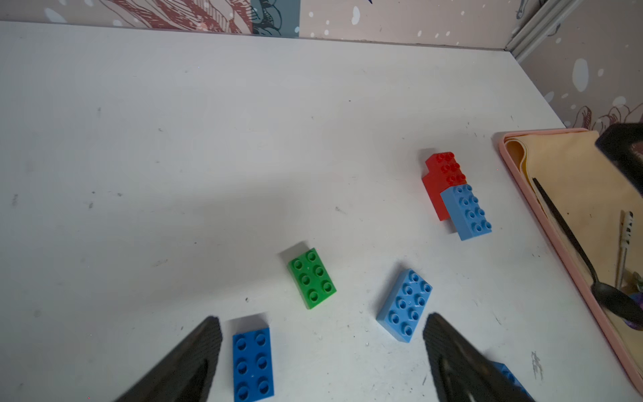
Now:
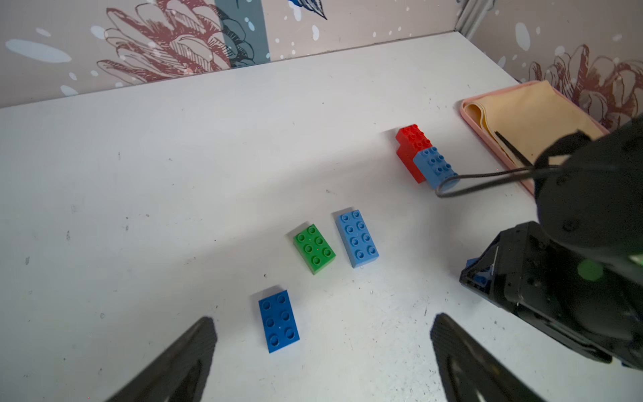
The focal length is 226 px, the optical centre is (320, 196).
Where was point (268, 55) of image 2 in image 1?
[297, 30]
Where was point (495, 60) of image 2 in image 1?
[543, 93]
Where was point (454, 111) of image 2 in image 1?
[492, 143]
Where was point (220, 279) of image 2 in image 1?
[193, 293]
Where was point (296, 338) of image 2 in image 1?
[270, 393]
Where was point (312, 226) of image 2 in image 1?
[313, 251]
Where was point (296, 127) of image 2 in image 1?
[315, 123]
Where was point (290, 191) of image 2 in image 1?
[294, 199]
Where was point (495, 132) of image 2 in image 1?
[533, 178]
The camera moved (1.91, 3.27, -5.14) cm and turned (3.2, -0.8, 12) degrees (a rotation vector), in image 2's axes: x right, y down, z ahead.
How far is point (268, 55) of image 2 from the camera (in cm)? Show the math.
Same point in image 1: (297, 30)
Lens distortion: small, but non-square pixels can throw off triangulation
Depth ~ 50.4 cm
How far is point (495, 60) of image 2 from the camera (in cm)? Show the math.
Same point in image 1: (543, 93)
Lens distortion: small, but non-square pixels can throw off triangulation
Depth ~ 62.6 cm
